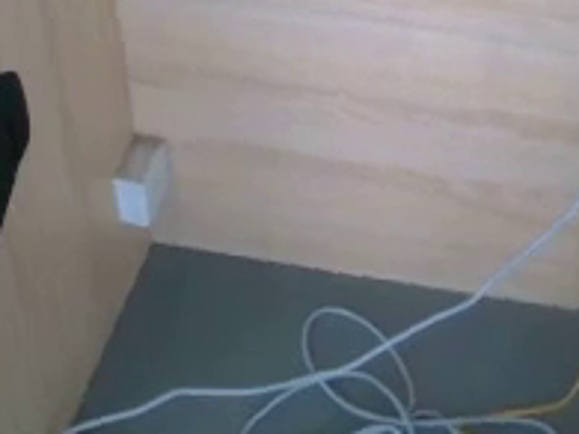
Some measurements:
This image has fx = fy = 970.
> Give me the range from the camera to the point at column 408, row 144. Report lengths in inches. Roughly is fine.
46 inches
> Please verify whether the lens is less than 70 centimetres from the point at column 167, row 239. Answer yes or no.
no
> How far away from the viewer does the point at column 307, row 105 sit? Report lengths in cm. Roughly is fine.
115 centimetres
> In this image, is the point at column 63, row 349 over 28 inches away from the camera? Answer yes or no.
yes
